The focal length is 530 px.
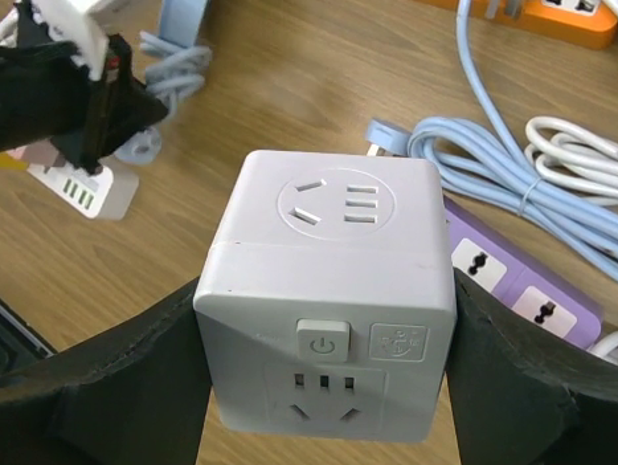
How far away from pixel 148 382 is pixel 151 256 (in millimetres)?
399

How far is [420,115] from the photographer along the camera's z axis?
0.38 meters

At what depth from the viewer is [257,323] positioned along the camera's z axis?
12.0 cm

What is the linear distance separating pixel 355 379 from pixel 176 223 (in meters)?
0.37

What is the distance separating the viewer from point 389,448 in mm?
385

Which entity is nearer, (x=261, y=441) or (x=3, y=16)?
(x=261, y=441)

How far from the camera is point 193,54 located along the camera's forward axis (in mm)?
423

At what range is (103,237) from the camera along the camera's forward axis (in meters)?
0.51

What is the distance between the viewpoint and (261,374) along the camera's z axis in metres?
0.13

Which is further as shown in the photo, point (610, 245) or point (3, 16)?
point (3, 16)

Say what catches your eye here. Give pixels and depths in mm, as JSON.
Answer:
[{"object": "white cube socket", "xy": [327, 209], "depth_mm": 135}]

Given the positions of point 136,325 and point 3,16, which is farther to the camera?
point 3,16

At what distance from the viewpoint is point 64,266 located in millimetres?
530

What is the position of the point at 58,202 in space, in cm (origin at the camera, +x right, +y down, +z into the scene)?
(-24.7, -3.1, 53.5)

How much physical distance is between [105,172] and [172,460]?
15.60 inches

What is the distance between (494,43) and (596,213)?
0.15m

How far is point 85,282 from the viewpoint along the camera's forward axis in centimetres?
51.7

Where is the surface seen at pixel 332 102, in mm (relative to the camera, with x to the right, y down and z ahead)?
(19, -102, 409)
